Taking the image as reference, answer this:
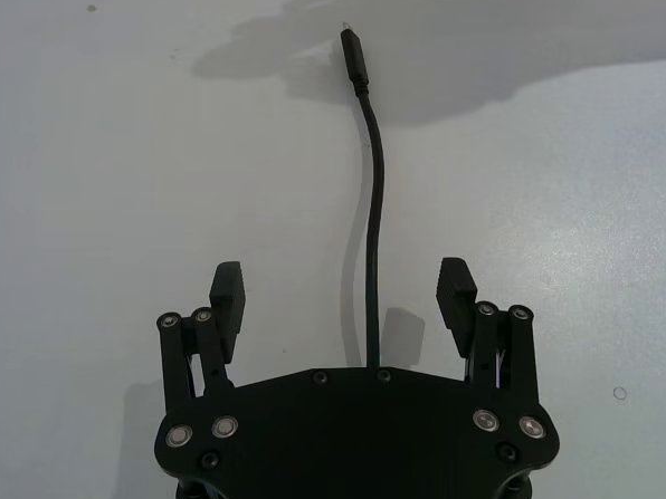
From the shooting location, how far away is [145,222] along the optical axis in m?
0.214

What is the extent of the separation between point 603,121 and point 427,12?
10.9 centimetres

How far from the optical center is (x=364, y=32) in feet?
0.785

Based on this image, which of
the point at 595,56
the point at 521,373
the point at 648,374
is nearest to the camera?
the point at 521,373

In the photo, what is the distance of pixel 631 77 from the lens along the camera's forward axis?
0.736 feet

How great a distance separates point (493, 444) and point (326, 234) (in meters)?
0.125

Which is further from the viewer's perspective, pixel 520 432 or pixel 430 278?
pixel 430 278

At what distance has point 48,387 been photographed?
198mm

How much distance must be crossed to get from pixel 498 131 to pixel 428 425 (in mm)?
163

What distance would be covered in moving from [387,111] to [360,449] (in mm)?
172

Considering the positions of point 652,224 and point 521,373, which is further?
point 652,224

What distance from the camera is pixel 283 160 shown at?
8.60 inches

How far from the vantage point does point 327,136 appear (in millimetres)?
222

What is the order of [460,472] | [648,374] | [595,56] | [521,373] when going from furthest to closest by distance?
1. [595,56]
2. [648,374]
3. [521,373]
4. [460,472]

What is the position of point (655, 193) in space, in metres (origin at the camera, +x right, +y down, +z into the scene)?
(0.149, -0.026, 0.203)

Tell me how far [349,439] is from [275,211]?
0.131 meters

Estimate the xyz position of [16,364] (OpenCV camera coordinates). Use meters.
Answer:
(-0.149, 0.054, 0.203)

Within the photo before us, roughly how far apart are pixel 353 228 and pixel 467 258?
0.053 m

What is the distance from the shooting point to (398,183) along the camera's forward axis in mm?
211

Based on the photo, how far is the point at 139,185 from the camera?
8.62 inches

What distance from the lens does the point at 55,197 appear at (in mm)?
221

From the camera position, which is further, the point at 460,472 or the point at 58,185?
the point at 58,185

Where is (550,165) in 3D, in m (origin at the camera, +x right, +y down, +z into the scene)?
(0.104, -0.040, 0.210)
